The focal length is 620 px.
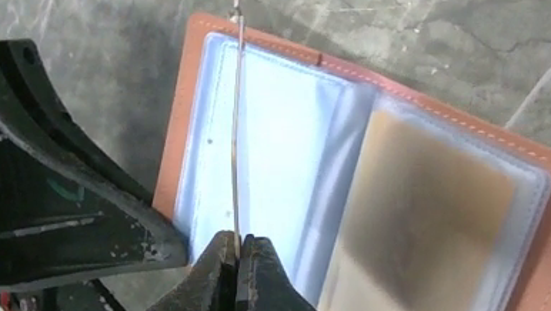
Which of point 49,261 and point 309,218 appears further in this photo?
point 49,261

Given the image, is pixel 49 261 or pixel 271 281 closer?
pixel 271 281

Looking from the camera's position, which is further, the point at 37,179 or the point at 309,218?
the point at 37,179

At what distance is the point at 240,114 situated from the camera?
23.2cm

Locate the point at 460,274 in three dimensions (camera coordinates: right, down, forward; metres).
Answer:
(0.051, 0.033, 0.170)

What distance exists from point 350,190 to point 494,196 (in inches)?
1.95

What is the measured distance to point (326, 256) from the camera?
8.13 inches

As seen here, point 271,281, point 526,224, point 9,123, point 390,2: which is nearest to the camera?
point 271,281

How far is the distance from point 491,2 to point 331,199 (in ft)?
0.252

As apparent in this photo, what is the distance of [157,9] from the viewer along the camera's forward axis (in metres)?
0.295

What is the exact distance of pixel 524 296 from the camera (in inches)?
6.27

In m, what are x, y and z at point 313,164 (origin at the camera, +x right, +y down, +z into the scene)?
(0.013, 0.003, 0.208)

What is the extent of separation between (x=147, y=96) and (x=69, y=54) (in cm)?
9.6

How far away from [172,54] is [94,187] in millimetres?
77

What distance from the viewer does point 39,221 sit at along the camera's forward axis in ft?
0.820

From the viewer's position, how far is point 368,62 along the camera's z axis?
20.2 centimetres

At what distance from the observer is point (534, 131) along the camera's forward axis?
0.162 meters

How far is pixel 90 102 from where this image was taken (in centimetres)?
35.6

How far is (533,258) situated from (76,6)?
0.974ft

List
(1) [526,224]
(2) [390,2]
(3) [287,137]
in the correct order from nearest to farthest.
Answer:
(1) [526,224], (2) [390,2], (3) [287,137]

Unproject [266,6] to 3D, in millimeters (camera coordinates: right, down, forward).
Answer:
(-4, -57, 237)

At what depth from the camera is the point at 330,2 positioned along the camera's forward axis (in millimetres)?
212

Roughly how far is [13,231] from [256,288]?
17.4 cm
